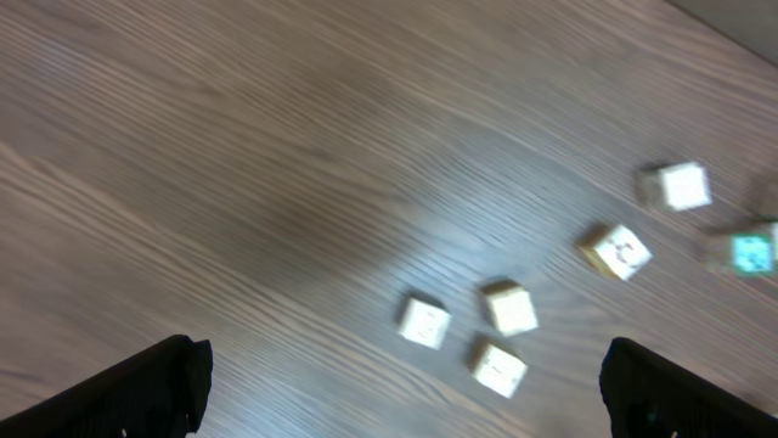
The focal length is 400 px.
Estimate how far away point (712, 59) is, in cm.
33.2
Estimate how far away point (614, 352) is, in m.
0.090
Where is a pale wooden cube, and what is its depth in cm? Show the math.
Location: (676, 190)
Edge pixels: (671, 166), (680, 211)
Size in pixels = √((680 - 671)² + (211 - 166)²) = 46 px
Actual size ≈ 3.6 cm
Distance = focal length · actual size / size in pixels = 400 · 3.6 / 46 = 31.3 cm
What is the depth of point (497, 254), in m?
0.336
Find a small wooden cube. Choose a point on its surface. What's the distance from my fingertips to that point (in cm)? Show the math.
Where the fingertips would meet: pixel (386, 359), depth ≈ 9.5 cm
Small wooden cube: pixel (426, 320), depth ≈ 30.6 cm
Forward = object depth - fingertip depth = 30.6 - 9.5 = 21.1 cm
Right of the fingertips ≈ 2.8 cm
Down from the fingertips ≈ 4.4 cm
Total distance = √(forward² + right² + down²) = √(21.1² + 2.8² + 4.4²) = 21.7 cm
